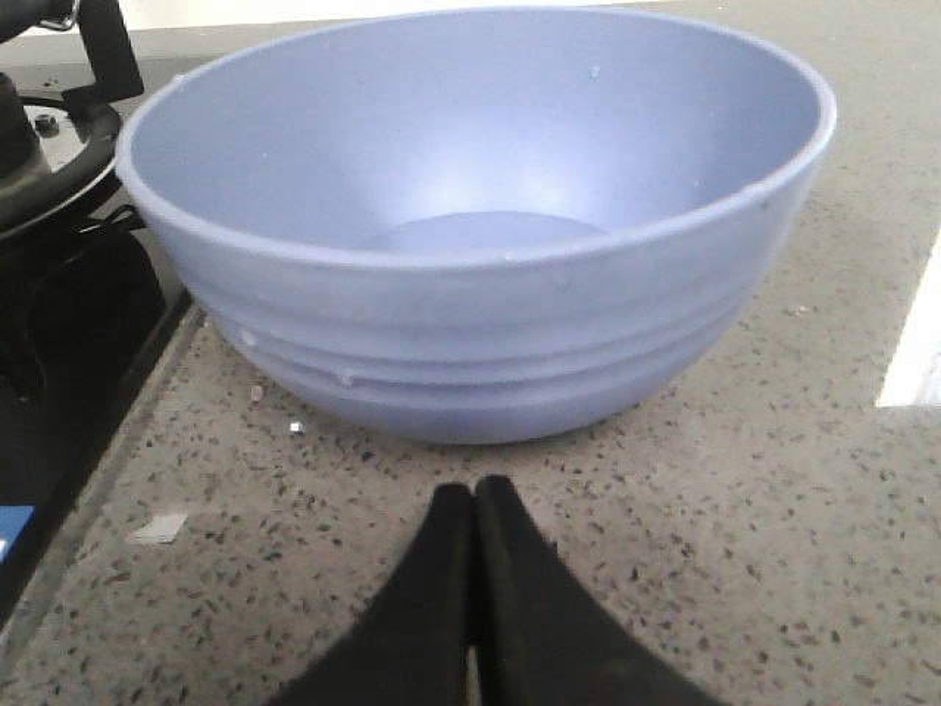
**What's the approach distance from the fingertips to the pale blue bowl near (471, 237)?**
Approximately 13.1cm

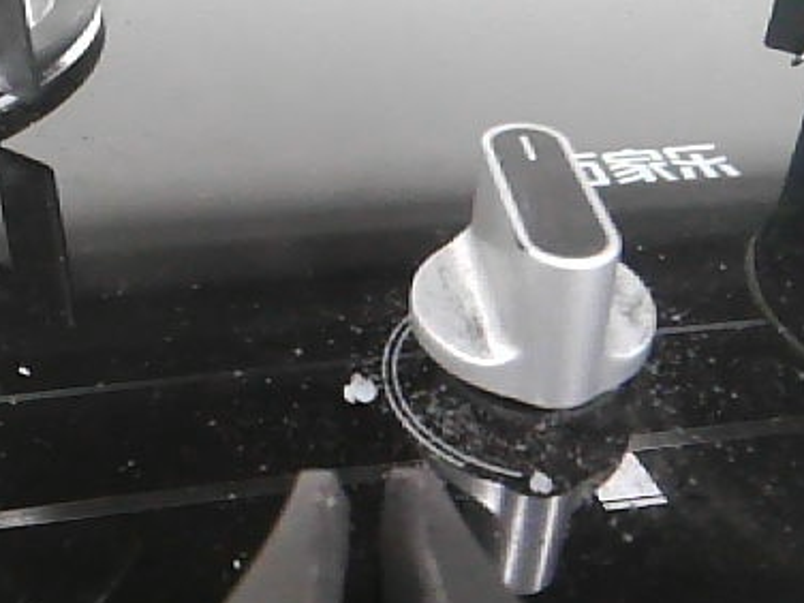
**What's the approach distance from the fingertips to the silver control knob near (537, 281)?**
Approximately 5.3cm

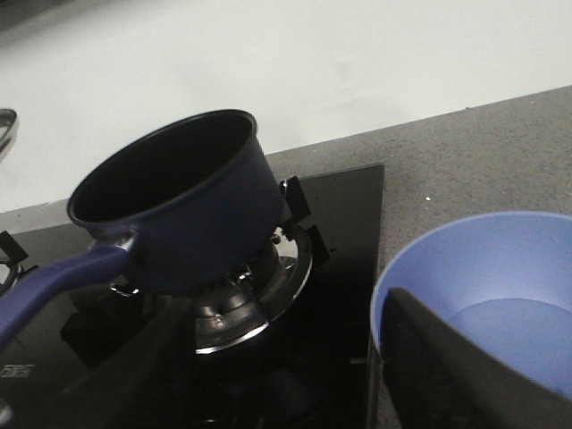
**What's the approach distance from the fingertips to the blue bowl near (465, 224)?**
Approximately 17.5cm

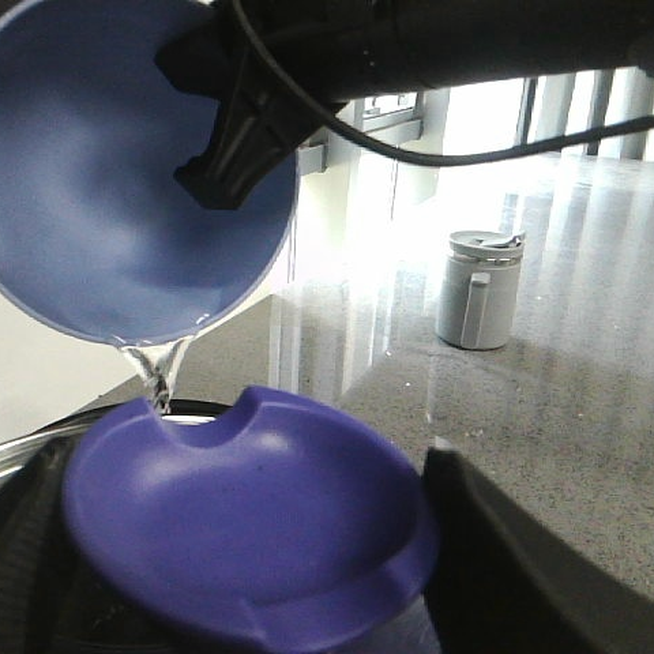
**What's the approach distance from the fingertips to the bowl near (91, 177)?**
Approximately 20.9cm

